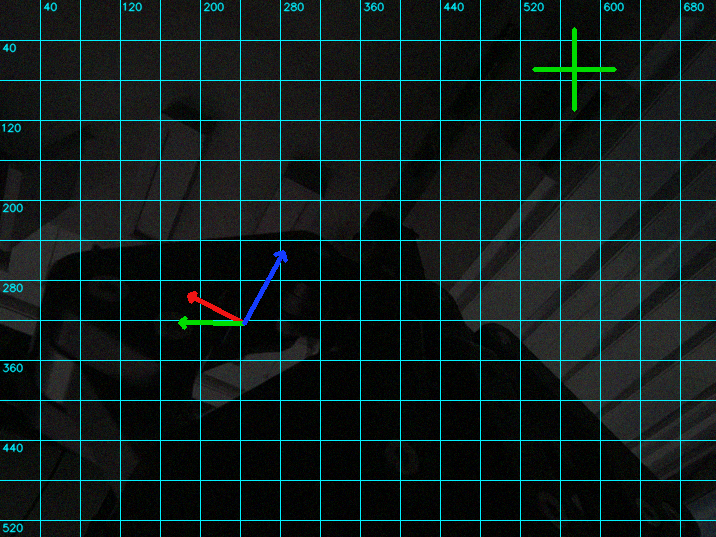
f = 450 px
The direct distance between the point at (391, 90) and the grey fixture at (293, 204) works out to two inches.
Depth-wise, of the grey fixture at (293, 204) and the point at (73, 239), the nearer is the grey fixture at (293, 204).
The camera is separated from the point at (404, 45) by six inches.
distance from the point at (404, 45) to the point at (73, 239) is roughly seven inches
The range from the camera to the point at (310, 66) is six inches.
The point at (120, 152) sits seven inches from the camera.
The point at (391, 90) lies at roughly six inches from the camera.
